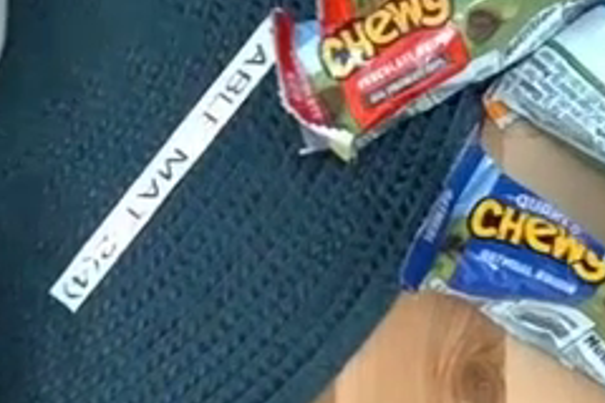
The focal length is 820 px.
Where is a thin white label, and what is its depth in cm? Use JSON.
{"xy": [250, 66], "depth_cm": 21.7}
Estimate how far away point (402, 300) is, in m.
0.21
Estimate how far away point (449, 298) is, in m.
0.21
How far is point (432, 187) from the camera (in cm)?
21.2
